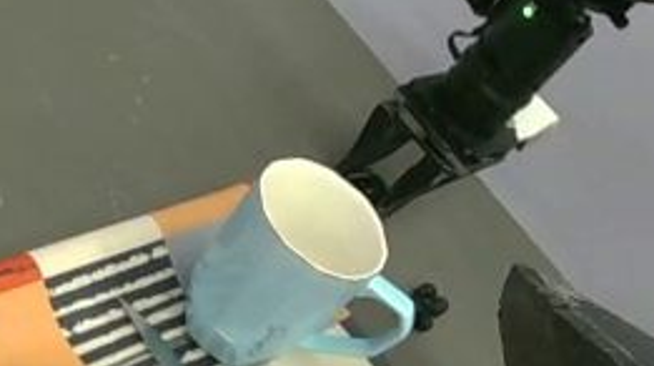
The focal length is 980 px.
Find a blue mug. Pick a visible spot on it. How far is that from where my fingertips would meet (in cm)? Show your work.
Where the fingertips would meet: pixel (231, 295), depth ≈ 14.9 cm
Blue mug: pixel (254, 266), depth ≈ 52.1 cm
Forward = object depth − fingertip depth = 52.1 − 14.9 = 37.2 cm
Right of the fingertips ≈ 1.4 cm
Down from the fingertips ≈ 3.3 cm
Distance = √(forward² + right² + down²) = √(37.2² + 1.4² + 3.3²) = 37.4 cm
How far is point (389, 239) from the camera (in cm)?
75.5
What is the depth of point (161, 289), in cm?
58.7
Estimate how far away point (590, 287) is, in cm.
90.9
